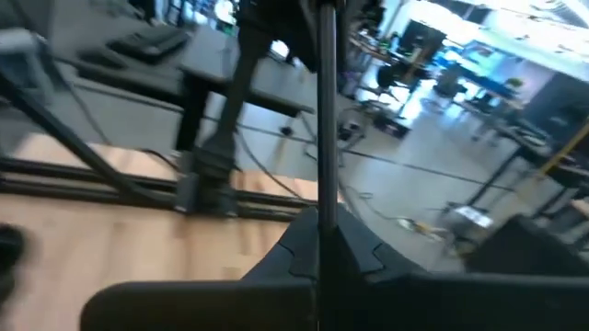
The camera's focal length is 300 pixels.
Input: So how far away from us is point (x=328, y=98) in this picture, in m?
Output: 0.090 meters
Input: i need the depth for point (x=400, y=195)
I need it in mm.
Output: 2844 millimeters
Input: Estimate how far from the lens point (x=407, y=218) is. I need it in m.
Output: 2.555 meters
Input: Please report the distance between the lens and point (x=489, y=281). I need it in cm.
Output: 3.6 centimeters
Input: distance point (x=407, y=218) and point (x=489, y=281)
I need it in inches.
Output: 107.6 inches
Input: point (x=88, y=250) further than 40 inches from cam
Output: No
